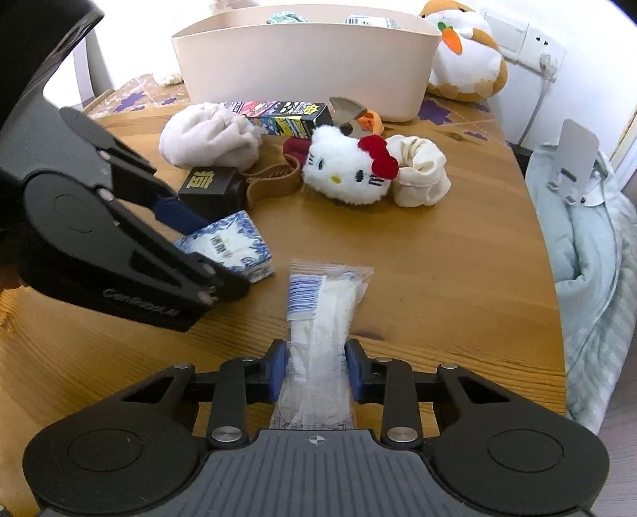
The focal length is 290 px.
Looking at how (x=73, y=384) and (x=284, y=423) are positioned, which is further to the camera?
(x=73, y=384)

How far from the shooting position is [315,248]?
0.235m

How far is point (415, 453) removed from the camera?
0.053 metres

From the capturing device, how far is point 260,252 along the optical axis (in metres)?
0.178

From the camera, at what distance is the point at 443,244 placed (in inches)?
9.35

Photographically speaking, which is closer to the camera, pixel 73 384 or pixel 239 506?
pixel 239 506

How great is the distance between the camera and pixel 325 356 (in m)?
0.132

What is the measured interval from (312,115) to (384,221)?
114 mm

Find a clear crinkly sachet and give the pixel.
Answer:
[323, 318]

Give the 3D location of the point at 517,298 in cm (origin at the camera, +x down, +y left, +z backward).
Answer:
(1.2, -17.3, -21.3)

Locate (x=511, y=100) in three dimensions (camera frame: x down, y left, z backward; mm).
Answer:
(-359, -382, -404)

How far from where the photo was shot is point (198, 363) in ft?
0.616

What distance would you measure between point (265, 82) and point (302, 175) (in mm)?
140

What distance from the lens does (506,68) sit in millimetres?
293

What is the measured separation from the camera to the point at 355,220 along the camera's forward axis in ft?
0.816

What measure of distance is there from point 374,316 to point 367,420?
7.5cm

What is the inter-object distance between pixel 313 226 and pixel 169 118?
311 millimetres
